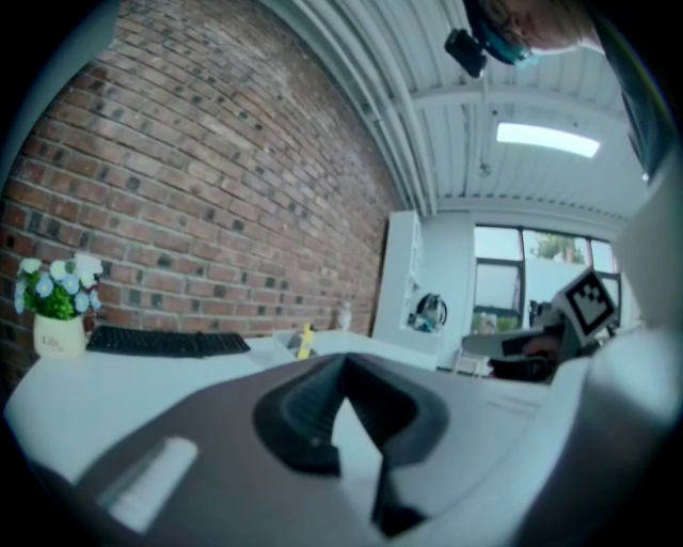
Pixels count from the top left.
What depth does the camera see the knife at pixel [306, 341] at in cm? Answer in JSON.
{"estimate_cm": 44.0}

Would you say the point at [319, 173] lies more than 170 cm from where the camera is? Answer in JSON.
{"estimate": false}

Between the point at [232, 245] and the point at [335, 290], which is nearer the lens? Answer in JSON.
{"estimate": "point at [232, 245]"}

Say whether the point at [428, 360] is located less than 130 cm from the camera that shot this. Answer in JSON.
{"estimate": true}

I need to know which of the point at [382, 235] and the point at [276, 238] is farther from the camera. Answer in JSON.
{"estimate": "point at [382, 235]"}

